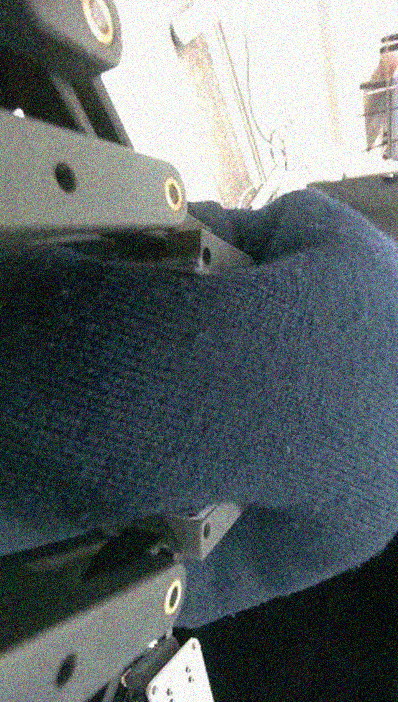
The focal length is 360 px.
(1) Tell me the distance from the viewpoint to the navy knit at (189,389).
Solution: 0.08 meters.
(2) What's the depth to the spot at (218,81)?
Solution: 1.44 meters.
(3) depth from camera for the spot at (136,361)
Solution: 0.08 meters.
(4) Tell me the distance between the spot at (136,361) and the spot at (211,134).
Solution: 1.63 meters.
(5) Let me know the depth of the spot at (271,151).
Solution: 1.83 meters.
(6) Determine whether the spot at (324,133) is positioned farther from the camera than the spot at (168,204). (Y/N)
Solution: Y.
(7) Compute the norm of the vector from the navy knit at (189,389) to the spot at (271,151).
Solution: 2.07 meters.
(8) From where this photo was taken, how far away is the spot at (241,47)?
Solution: 1.50 meters.
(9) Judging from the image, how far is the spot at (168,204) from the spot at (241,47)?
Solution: 1.90 meters.
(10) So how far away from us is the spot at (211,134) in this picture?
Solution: 1.45 meters.
